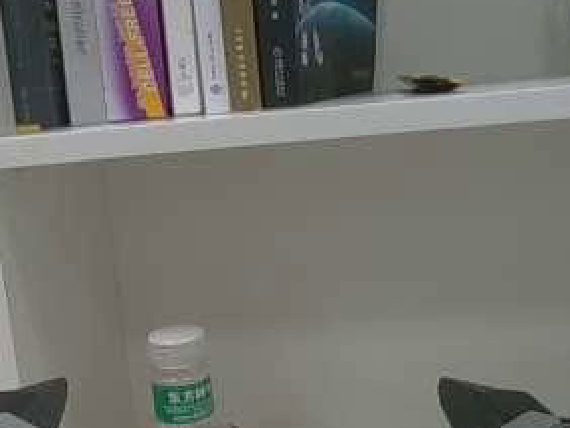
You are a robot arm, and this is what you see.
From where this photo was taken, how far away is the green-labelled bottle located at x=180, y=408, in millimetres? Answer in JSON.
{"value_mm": 508}

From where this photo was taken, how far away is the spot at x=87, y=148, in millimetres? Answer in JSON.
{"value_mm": 459}

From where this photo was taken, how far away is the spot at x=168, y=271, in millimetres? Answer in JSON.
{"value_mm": 714}

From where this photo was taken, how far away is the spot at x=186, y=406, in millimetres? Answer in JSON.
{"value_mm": 508}

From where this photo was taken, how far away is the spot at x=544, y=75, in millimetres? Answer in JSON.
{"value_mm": 654}

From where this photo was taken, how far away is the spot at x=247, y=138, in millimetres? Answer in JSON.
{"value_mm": 453}

